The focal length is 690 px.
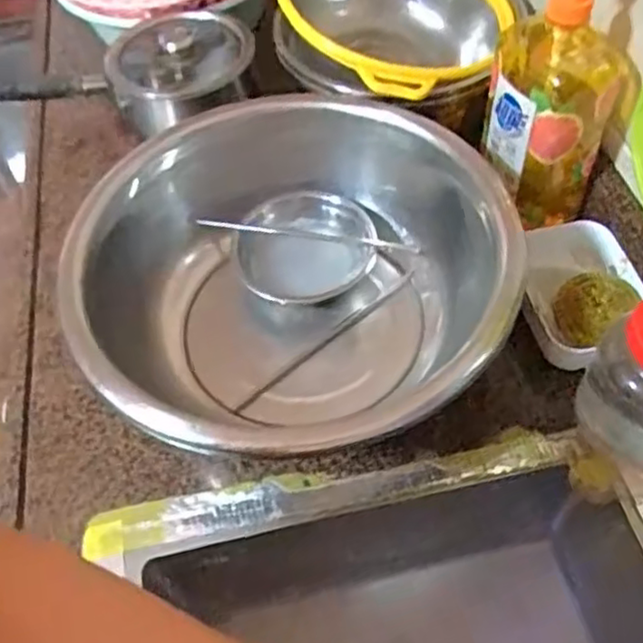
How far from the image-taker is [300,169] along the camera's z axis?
2.375 ft

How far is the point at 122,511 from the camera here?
59.3 centimetres

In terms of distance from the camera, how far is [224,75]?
2.504 feet

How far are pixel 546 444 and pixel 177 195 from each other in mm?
443

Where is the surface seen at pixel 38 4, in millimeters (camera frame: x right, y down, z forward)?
(-888, -997, 2168)

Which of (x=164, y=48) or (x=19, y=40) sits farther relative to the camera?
(x=19, y=40)

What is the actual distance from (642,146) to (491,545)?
0.475 metres

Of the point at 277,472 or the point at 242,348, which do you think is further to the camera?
the point at 242,348

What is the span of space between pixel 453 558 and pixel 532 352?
0.255 metres

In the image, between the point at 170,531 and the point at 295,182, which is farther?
the point at 295,182

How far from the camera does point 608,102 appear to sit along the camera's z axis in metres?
0.601

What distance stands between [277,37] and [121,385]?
1.488 ft

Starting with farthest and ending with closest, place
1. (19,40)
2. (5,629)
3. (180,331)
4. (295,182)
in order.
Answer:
(19,40) → (295,182) → (180,331) → (5,629)

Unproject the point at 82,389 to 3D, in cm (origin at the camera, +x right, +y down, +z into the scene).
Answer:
(-23.1, 6.6, 66.8)

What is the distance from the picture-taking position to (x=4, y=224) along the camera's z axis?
176.3 cm

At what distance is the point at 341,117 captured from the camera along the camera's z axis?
26.86 inches

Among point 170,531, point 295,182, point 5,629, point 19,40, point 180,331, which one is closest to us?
point 5,629

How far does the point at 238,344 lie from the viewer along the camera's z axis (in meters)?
0.700

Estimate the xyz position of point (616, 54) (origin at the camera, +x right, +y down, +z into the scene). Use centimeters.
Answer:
(25.4, -23.0, 58.4)

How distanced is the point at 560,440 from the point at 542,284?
0.159 metres

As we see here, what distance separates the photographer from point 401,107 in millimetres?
672

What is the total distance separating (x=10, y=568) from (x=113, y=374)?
0.206m

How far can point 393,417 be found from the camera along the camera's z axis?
484 millimetres
